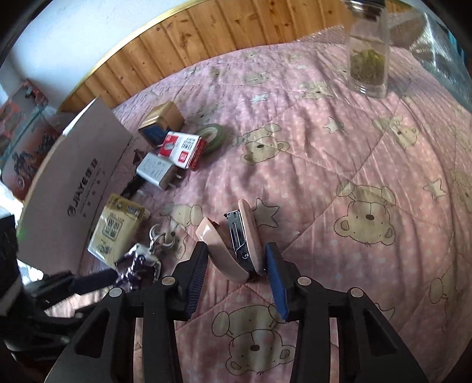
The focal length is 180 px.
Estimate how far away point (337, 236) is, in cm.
11.7
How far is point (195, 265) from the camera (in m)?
0.09
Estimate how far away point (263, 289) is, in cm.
11.7
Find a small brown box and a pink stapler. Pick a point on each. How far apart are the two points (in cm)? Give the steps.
Small brown box: at (164, 118), depth ≈ 22.0 cm
Pink stapler: at (239, 262), depth ≈ 11.8 cm
Offset in the image plane ≈ 18.5 cm
Depth offset = 22.0 - 11.8 = 10.2 cm
Straight-line distance = √(offset in the image plane² + depth offset²) = √(18.5² + 10.2²) = 21.1 cm
